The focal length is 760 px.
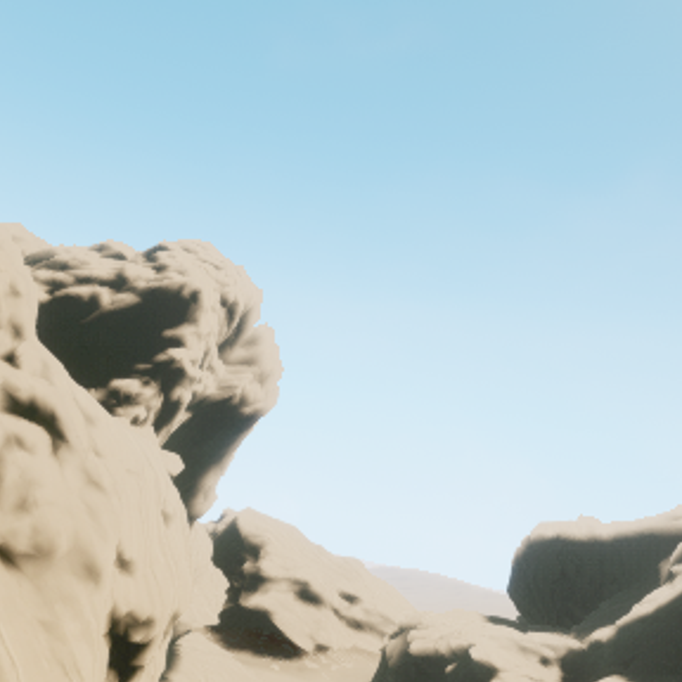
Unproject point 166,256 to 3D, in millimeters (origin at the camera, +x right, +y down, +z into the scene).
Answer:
(-14637, -6688, 60778)

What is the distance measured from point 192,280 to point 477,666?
38576mm

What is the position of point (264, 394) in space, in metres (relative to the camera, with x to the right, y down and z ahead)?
(-7.55, 5.06, 68.51)

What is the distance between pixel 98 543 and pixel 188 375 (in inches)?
1019

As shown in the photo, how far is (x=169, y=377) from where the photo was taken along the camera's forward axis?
179 feet

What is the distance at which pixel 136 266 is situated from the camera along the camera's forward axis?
56.9 metres

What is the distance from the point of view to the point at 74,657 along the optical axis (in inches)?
1048

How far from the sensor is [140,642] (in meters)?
33.4

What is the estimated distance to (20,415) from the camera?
34.3 meters

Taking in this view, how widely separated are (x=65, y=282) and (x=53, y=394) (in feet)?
64.9

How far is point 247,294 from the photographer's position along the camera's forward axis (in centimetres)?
6776

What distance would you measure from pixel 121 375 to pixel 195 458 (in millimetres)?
16471

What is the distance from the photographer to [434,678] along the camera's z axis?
72393 millimetres

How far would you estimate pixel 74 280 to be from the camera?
53.6 m

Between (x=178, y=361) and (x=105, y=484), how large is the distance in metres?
22.2

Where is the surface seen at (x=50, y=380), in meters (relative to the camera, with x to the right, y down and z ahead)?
(-14.92, 2.06, 36.70)

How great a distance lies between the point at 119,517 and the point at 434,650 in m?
49.3

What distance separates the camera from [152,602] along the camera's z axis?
34.1m
